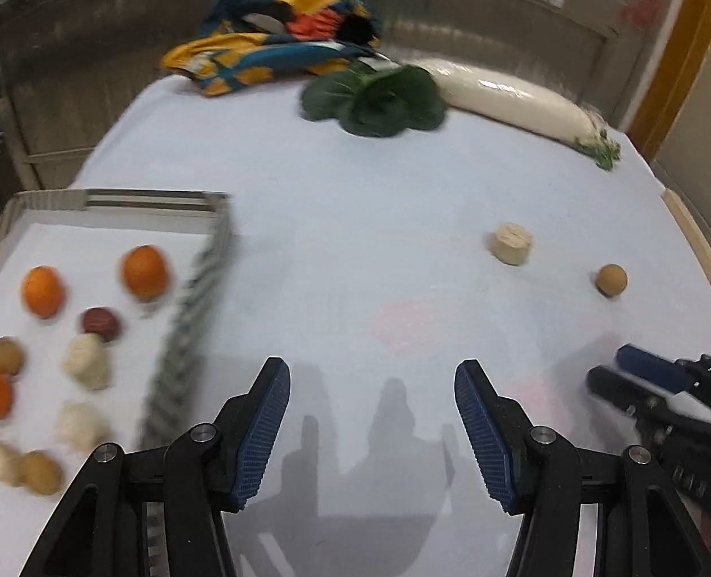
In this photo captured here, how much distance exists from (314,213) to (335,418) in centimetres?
15.0

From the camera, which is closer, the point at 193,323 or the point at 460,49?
the point at 193,323

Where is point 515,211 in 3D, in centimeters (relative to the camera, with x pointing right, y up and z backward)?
(14.3, 7.0, -28.7)

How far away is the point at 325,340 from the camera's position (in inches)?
7.50

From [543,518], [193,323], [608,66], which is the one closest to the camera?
[543,518]

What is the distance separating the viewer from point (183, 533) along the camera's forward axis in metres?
0.05

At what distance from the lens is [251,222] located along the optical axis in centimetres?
24.1

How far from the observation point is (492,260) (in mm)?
244

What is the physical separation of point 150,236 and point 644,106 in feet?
2.89

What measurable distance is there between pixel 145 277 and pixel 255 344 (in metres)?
0.07

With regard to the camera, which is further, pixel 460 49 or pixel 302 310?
pixel 460 49

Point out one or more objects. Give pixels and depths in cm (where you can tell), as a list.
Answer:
- wooden strip (710, 265)
- striped-rim tray (188, 311): 15.7 cm
- pale chunk (511, 244): 23.2 cm
- small brown round fruit (612, 279): 22.4 cm
- long white radish (517, 95): 37.4 cm

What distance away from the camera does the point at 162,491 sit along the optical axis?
2.53 inches

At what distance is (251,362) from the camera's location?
6.96 inches

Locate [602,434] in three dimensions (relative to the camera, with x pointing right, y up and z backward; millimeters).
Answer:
(153, -93, -164)

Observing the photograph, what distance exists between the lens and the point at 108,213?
21.1 cm

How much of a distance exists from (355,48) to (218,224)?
384mm

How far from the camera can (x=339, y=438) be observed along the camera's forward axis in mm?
158
